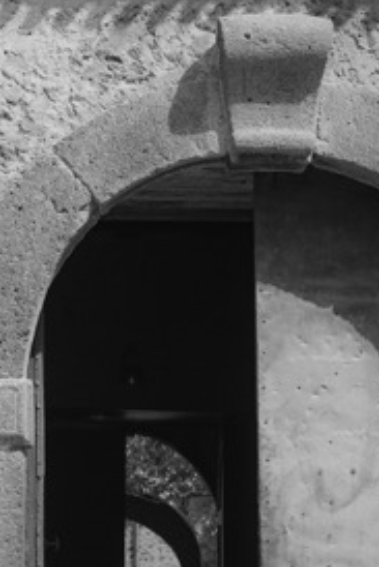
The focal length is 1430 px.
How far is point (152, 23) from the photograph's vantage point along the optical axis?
4.55 m

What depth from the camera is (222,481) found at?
911cm

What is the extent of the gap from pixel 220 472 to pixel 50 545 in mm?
1191

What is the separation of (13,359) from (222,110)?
101 centimetres

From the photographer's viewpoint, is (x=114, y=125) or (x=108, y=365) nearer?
(x=114, y=125)

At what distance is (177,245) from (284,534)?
14.8ft

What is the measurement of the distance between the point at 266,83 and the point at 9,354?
115 centimetres

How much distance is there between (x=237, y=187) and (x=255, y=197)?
332 mm

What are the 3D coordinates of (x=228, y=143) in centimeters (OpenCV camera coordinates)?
(12, -43, 448)

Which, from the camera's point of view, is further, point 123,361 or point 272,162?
point 123,361

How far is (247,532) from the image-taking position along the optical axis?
353 inches

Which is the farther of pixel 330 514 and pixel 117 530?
pixel 117 530

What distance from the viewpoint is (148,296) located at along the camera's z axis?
892cm

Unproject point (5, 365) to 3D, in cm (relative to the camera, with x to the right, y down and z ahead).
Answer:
(-56, 25, 429)

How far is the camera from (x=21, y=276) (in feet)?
14.2

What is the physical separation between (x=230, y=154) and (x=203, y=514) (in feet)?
48.1

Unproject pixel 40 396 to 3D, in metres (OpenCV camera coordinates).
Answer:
(-0.47, 0.36, 4.49)

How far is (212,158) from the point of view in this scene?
4.49 meters

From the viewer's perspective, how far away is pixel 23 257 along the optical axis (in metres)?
4.35

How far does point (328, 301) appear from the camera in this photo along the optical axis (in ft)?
15.3

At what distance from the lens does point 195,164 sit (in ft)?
14.8
